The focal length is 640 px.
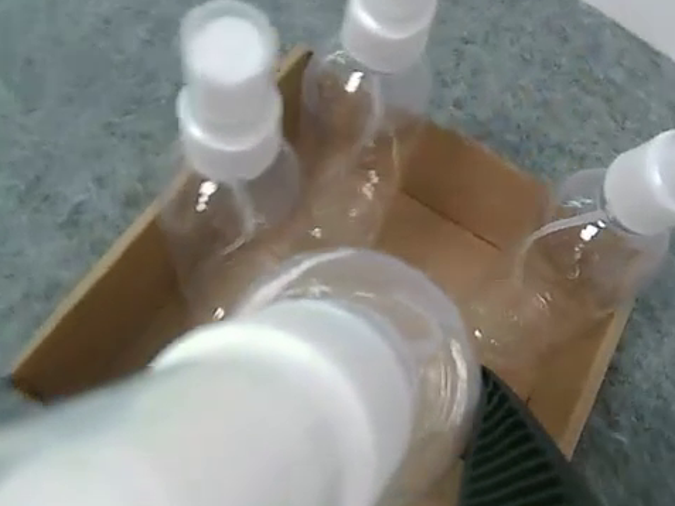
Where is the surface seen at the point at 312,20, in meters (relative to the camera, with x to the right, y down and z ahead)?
(-0.013, -0.124, 0.346)

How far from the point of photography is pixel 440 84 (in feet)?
1.11

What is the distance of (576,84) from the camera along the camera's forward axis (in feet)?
1.15

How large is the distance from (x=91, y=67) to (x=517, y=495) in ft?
0.95

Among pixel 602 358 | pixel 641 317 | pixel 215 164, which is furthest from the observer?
pixel 641 317

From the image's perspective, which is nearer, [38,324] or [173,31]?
[38,324]

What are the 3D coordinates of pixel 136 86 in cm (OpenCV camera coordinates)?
(-9.5, -7.8, 31.2)

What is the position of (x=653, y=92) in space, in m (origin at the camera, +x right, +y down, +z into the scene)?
(0.176, -0.090, 0.353)

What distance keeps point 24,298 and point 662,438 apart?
0.27 m

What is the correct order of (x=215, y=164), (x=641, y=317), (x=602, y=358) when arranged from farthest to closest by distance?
(x=641, y=317) → (x=602, y=358) → (x=215, y=164)

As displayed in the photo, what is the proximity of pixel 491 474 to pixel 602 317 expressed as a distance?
147 millimetres

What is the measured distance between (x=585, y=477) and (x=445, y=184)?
0.453 ft

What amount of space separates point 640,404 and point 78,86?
0.29m

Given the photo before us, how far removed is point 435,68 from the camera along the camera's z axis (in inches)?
13.49

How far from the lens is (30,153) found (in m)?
0.29

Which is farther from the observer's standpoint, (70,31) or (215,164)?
(70,31)

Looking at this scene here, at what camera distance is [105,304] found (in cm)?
23.0

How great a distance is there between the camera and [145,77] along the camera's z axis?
12.40 inches

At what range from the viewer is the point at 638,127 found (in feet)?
1.12

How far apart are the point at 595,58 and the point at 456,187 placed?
143 millimetres

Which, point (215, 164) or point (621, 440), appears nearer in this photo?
point (215, 164)

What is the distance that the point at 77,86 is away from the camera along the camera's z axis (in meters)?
0.31

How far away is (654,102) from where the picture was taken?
0.35 m
